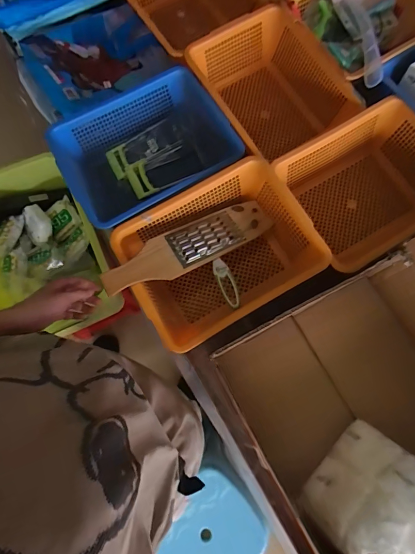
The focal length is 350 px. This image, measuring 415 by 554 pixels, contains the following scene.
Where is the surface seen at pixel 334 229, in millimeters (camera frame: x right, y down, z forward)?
(314, -118, 865)

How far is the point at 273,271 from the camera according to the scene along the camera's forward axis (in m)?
0.819

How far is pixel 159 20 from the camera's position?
3.571ft

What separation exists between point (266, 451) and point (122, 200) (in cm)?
67.1

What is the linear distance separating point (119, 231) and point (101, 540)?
56.1cm

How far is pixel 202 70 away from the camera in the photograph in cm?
90.5

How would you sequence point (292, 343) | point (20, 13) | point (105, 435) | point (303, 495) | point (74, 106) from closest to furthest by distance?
point (105, 435), point (303, 495), point (292, 343), point (74, 106), point (20, 13)

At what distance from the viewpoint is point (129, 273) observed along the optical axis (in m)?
0.673

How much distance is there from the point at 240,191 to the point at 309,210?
0.643ft

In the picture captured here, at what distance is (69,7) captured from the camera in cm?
98.9

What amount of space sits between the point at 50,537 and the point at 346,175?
2.985 feet

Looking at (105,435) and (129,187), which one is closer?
(105,435)

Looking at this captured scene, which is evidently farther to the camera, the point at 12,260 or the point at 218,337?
the point at 12,260

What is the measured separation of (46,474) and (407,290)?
0.711m

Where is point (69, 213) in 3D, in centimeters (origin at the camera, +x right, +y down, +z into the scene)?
(-44.7, -20.5, 113.5)

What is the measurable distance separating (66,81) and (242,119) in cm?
45.7

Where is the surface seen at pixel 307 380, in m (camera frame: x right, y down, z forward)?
(0.219, 0.225, 0.764)

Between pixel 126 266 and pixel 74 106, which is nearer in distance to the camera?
pixel 126 266

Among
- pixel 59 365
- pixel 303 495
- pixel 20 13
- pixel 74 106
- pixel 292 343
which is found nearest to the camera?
pixel 59 365

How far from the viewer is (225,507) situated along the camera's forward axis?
0.961 metres

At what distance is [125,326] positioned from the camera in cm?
153.3

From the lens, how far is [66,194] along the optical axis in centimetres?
115.6

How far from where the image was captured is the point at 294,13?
0.882 m
